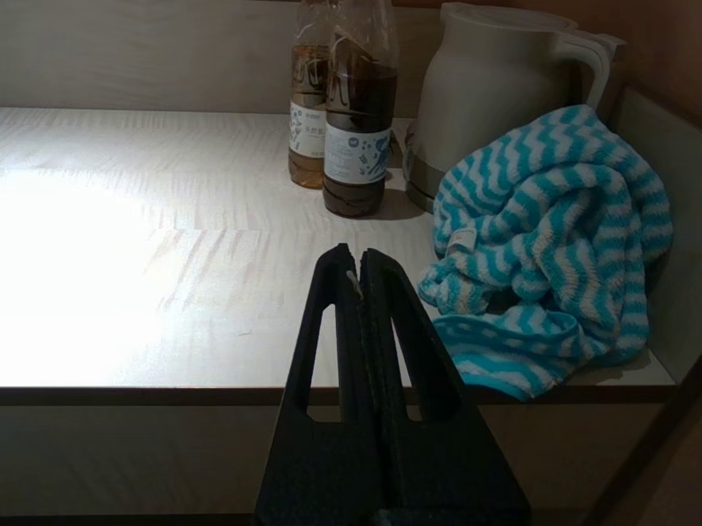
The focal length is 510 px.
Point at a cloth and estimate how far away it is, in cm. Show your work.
Pixel: (553, 216)
Edge pixels: (438, 309), (666, 198)
Apparent size = sqrt((666 - 438)^2 + (309 - 198)^2) = 254 px
True size: about 17.6 cm
Depth = focal length * true size / apparent size = 510 * 17.6 / 254 = 35.3 cm
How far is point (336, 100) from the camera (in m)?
0.463
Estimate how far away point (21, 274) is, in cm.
43.1
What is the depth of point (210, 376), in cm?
35.4
